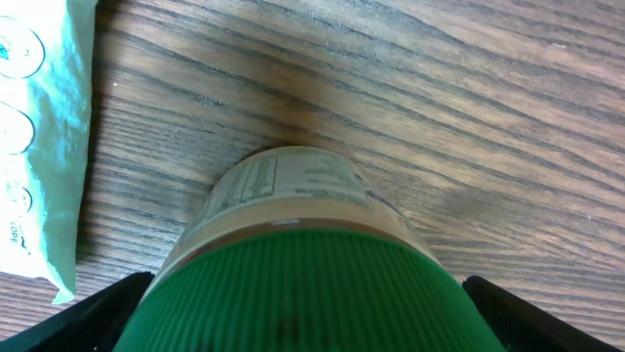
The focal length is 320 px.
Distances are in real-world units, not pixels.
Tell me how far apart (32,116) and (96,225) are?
4.8 centimetres

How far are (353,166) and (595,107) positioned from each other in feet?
0.289

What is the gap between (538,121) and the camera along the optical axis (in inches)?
4.35

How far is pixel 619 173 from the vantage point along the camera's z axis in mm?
119

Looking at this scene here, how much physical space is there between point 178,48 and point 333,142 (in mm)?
57

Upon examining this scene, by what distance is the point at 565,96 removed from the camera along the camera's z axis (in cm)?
10.8

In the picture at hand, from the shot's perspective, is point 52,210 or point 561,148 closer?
point 52,210

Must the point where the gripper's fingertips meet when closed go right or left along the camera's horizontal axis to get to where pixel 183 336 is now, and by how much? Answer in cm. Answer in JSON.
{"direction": "left", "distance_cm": 1.9}

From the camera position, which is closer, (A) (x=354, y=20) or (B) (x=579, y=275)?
(A) (x=354, y=20)

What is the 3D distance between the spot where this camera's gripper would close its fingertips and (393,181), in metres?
0.048

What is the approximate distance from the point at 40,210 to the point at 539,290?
18.3 cm

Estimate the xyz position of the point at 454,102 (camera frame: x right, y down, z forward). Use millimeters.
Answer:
(49, -24, 106)

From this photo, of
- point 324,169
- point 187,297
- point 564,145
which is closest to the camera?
point 187,297

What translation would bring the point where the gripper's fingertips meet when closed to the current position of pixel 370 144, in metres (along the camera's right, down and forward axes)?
(0.021, -0.045, 0.014)

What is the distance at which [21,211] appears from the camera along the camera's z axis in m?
0.086

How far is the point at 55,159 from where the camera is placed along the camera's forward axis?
0.087 m

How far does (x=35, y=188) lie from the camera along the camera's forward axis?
0.084 meters

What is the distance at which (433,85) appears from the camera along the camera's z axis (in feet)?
0.343

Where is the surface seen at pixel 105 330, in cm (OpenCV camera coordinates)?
(-4.8, 3.7, 7.4)

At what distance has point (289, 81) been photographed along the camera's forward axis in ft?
0.332

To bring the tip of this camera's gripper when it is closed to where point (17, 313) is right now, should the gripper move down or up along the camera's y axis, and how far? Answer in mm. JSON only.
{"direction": "down", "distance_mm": 18}

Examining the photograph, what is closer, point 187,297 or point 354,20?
point 187,297

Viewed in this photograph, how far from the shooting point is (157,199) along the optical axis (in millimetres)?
110

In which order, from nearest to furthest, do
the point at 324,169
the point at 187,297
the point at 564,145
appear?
1. the point at 187,297
2. the point at 324,169
3. the point at 564,145

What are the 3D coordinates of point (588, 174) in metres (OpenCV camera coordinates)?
(0.105, 0.000, 0.118)

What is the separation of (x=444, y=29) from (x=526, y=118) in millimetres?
44

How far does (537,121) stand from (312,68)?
0.267 ft
